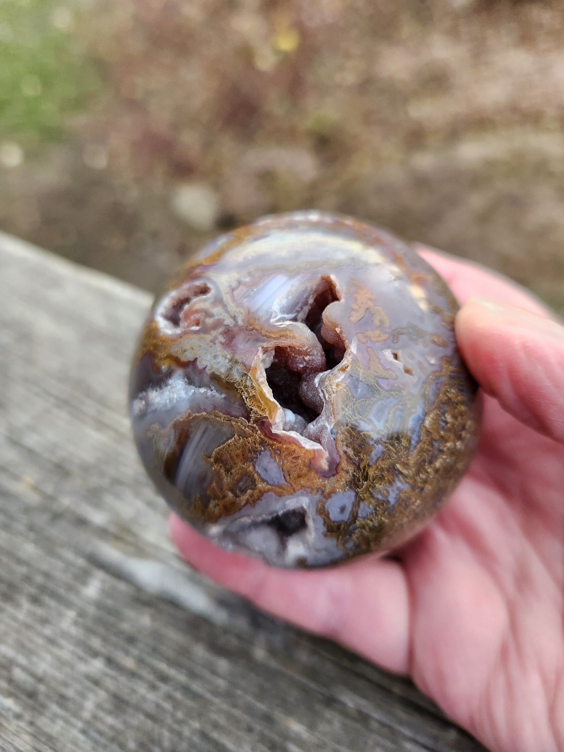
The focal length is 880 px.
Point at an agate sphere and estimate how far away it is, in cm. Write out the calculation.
Location: (305, 392)
Opposite edges: (292, 214), (316, 563)
Apparent size = sqrt((316 - 292)^2 + (563 - 214)^2) = 350 px
True size ≈ 7.4 cm
Distance from the camera = focal length * true size / apparent size = 880 * 7.4 / 350 = 18.6 cm
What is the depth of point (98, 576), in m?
0.23
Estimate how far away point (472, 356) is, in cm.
19.4
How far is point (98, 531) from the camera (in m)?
0.23
